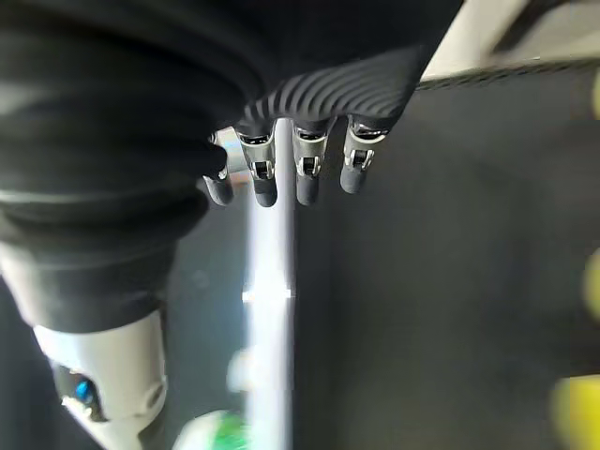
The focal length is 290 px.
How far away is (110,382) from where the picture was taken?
0.215 feet

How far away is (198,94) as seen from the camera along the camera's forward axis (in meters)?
0.054

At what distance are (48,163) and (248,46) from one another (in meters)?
0.037

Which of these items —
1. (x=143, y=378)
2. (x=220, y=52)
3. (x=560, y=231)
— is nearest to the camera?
(x=220, y=52)

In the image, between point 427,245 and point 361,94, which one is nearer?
point 361,94

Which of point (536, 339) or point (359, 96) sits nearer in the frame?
point (359, 96)

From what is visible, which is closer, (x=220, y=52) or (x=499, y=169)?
(x=220, y=52)

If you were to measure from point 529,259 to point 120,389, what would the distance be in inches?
20.12

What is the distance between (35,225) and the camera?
0.047m

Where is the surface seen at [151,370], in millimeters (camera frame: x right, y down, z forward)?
(-33, 32, 73)

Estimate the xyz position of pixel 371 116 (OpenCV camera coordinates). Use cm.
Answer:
(2.7, -3.9, 9.3)

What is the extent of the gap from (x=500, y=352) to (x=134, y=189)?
517 mm

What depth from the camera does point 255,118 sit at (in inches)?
3.37

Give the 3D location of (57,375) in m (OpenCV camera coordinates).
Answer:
(-0.049, 0.029, 0.063)

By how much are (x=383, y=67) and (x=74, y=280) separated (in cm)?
7.9

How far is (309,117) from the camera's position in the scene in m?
0.087

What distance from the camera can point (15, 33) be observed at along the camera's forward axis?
0.116ft

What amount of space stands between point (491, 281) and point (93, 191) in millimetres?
499

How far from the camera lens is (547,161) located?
0.394 m

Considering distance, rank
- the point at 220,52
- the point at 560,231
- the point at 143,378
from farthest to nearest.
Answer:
1. the point at 560,231
2. the point at 143,378
3. the point at 220,52

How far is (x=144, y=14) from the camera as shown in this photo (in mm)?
39

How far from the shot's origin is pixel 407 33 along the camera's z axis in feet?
0.190

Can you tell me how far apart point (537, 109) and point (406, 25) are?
1.578 feet
